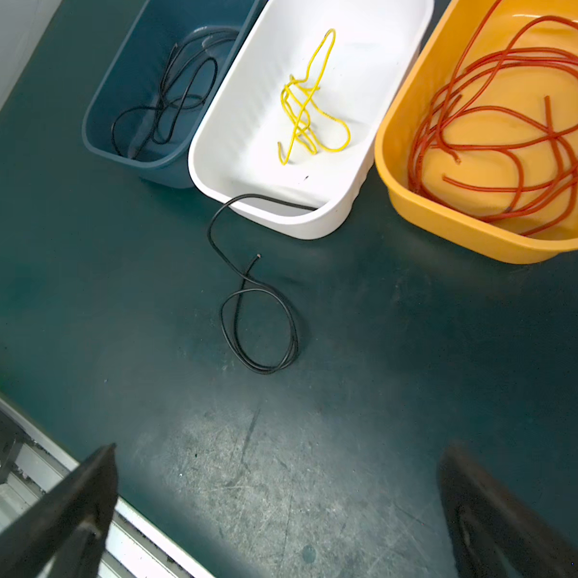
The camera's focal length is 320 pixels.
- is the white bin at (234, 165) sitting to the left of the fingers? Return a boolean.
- true
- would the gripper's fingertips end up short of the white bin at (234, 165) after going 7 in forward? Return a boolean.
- true
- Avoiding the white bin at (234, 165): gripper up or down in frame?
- down
